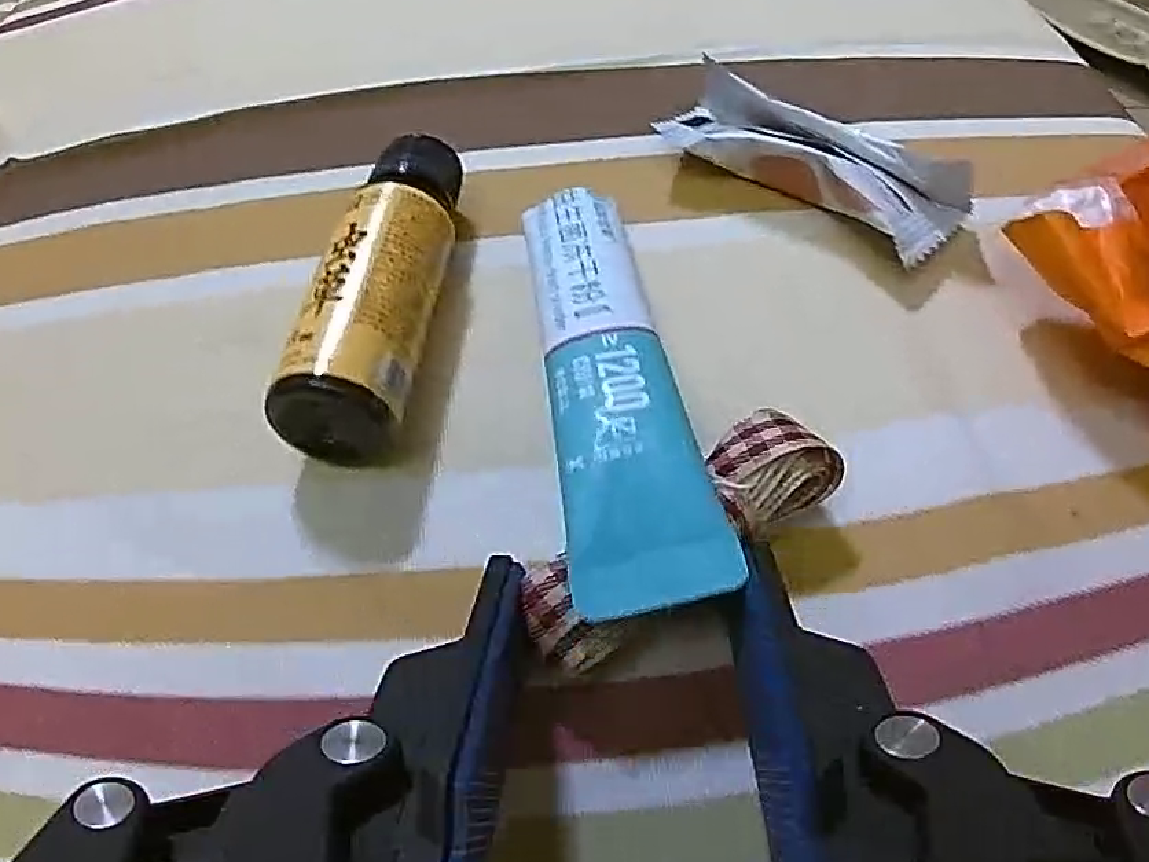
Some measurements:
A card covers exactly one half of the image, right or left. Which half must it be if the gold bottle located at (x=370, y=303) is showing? right
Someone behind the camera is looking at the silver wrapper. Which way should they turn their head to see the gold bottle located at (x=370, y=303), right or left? left
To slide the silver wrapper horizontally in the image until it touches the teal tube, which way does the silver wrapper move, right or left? left
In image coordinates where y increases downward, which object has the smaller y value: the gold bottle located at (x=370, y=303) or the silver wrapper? the silver wrapper
